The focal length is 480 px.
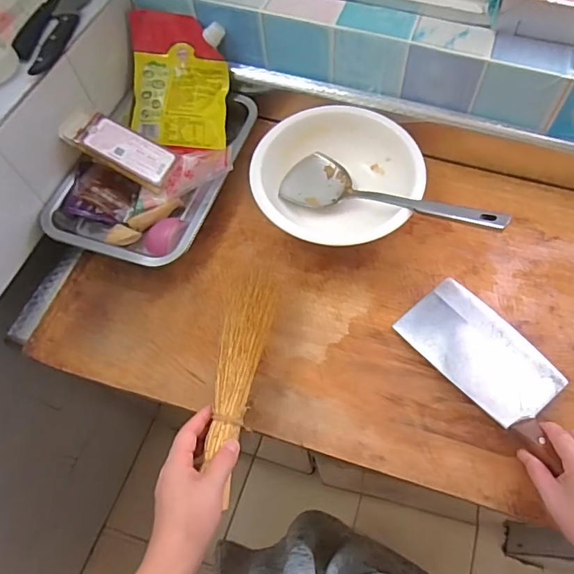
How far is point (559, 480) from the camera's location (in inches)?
17.70

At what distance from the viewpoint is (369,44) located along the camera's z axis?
1.964ft

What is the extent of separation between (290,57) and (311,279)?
0.313m

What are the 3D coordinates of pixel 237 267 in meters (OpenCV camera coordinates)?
(-0.063, -0.027, 0.638)

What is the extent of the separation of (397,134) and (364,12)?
0.537 feet

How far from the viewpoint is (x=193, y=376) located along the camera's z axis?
1.927 feet

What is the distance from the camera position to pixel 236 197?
68.0 centimetres

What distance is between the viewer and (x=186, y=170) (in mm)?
675

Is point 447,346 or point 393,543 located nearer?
point 447,346

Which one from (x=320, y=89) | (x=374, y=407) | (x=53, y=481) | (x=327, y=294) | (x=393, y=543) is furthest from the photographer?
(x=393, y=543)

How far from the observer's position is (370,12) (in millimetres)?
605

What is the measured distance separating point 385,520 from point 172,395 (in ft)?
2.783

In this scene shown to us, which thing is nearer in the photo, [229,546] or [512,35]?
[512,35]

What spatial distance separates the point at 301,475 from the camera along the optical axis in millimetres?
1239

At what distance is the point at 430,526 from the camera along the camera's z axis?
1172 millimetres

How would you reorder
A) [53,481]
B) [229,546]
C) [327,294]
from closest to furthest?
[327,294] < [229,546] < [53,481]

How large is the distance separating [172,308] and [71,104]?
0.966ft

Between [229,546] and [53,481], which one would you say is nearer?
[229,546]

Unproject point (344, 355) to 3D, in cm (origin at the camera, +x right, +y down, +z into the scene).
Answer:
(7.1, 8.3, 57.8)

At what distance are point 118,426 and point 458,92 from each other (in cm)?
96.6

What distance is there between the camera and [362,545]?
0.779m

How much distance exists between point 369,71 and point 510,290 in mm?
348

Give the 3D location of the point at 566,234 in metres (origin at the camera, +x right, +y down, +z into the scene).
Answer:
(0.380, -0.071, 0.614)
